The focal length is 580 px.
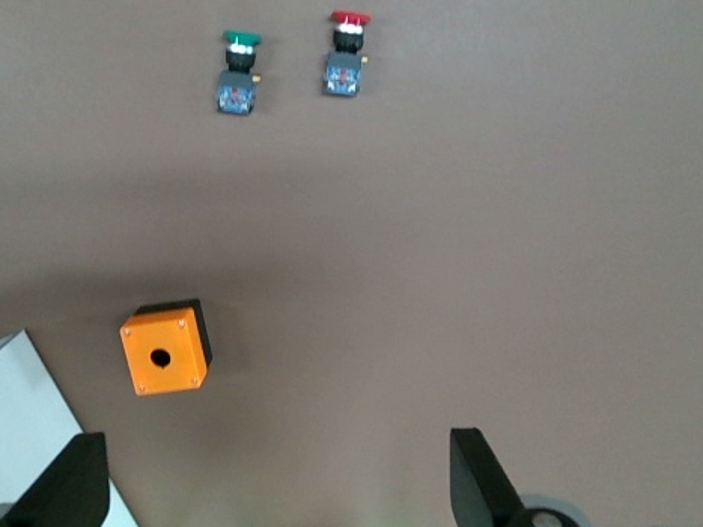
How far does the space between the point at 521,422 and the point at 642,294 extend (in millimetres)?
199

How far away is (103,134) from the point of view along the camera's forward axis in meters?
0.60

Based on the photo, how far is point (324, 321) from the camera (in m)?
0.66

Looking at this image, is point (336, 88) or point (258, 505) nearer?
point (336, 88)

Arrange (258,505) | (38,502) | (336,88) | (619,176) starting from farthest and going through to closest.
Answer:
(258,505), (619,176), (336,88), (38,502)

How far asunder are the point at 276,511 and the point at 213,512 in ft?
0.26

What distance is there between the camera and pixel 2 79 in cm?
57.6

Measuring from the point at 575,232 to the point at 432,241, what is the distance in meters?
0.15

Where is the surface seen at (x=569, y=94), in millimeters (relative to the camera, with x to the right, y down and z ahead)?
(221, -173, 593)

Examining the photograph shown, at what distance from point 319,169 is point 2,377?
1.292 feet

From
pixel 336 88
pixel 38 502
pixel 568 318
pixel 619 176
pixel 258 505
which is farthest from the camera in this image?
pixel 258 505

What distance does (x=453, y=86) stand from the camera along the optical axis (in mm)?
588

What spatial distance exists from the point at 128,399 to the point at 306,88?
0.42 m

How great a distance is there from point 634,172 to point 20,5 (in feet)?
2.15

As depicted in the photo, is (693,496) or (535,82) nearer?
(535,82)

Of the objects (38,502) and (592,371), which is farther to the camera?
(592,371)

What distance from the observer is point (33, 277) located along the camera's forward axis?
2.103 feet

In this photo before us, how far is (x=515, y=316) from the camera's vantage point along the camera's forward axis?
0.67 m

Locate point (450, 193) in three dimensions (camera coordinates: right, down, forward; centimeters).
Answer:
(10.5, -7.5, 62.2)

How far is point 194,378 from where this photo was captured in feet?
2.01

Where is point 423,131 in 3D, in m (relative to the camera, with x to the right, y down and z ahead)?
(0.074, -0.137, 0.602)

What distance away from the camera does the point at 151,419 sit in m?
0.70

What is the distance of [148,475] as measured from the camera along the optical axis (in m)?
0.72
